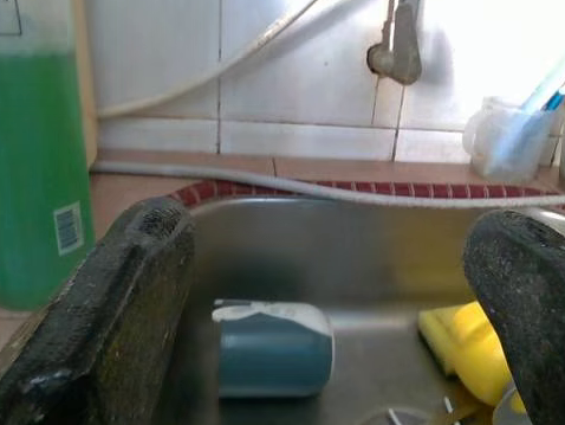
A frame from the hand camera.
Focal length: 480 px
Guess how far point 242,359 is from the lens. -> around 0.381 m
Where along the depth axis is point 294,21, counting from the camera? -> around 0.449 m
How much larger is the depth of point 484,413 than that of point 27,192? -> around 0.178 m
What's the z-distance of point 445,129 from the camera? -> around 0.511 m
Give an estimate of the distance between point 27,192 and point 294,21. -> around 0.308 m
